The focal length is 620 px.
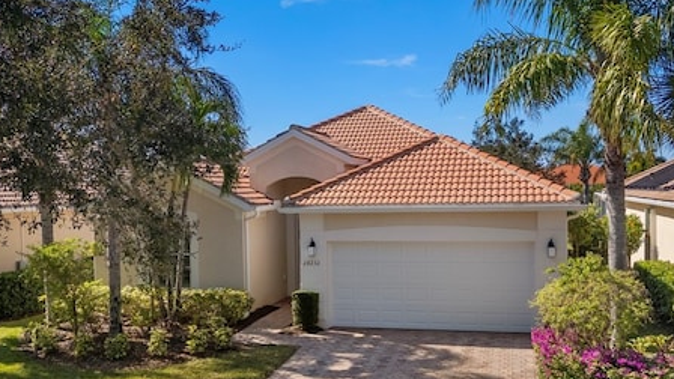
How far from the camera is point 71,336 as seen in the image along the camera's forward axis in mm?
14627

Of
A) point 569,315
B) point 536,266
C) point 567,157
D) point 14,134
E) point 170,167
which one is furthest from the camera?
point 567,157

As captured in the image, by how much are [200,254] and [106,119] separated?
8288 millimetres

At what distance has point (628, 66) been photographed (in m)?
10.4

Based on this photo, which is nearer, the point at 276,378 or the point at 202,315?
the point at 276,378

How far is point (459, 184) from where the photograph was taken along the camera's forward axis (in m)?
15.8

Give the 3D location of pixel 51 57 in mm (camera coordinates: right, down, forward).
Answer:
(-3983, -1831, 8771)

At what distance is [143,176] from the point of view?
11.4 metres

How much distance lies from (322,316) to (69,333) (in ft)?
20.4

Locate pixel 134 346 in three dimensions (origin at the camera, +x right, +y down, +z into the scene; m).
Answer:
(-4.55, 3.54, 13.77)

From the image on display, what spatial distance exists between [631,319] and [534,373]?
2.41 meters

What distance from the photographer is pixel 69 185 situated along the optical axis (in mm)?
8718

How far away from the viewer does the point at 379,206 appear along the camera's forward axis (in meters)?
15.3

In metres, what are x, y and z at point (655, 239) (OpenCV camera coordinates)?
(11.52, 1.84, 22.36)

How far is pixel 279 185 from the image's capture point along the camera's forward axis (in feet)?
70.7

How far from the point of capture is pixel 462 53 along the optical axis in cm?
1309

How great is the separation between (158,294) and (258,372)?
177 inches

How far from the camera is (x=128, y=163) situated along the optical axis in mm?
10764

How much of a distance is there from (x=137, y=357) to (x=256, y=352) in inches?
99.3

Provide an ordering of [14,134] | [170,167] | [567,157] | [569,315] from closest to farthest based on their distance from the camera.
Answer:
[14,134], [569,315], [170,167], [567,157]

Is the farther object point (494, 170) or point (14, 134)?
point (494, 170)

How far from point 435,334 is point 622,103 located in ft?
24.0
